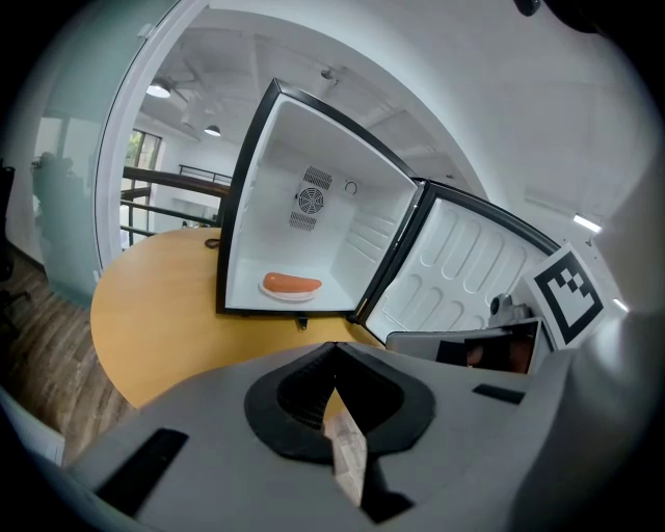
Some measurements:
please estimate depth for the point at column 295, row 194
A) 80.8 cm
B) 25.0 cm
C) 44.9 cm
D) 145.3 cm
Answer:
C
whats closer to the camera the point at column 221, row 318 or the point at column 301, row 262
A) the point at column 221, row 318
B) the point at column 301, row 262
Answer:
A
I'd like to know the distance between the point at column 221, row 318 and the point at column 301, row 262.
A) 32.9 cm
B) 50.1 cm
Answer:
A
